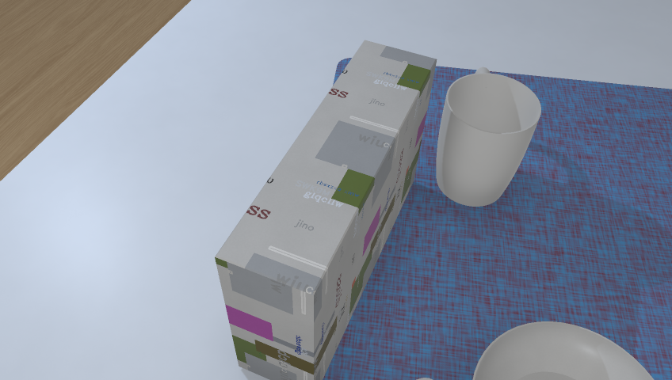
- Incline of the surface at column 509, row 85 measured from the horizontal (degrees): 90 degrees
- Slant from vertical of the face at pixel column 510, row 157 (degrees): 2 degrees
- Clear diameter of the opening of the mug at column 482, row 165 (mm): 69 millimetres
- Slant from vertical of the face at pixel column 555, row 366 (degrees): 60 degrees
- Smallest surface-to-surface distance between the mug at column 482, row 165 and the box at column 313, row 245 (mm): 14 millimetres
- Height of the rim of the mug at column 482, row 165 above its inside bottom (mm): 80 millimetres
